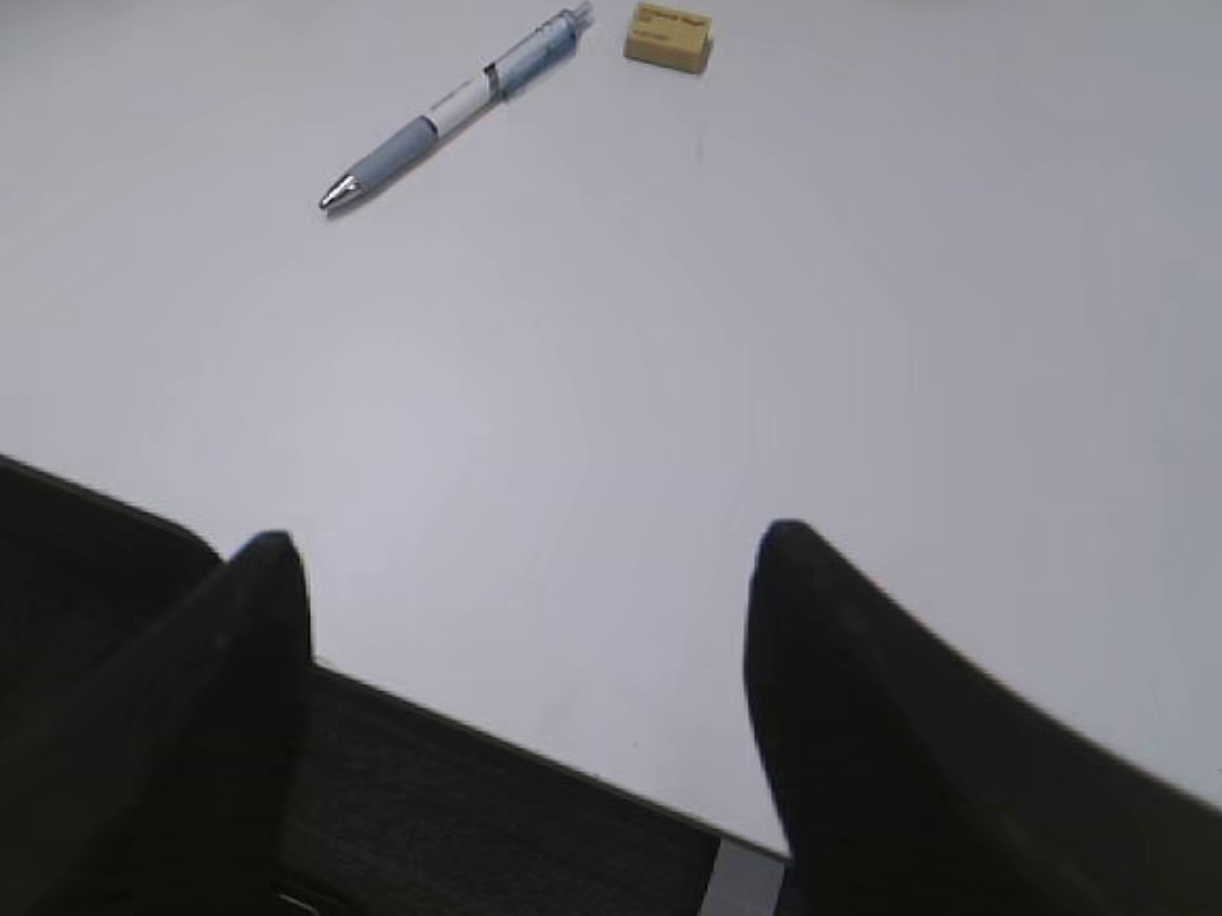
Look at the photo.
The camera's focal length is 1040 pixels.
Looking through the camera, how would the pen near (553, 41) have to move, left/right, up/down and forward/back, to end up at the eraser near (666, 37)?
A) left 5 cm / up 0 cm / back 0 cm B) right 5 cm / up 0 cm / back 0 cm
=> B)
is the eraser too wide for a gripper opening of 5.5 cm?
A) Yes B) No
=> B)
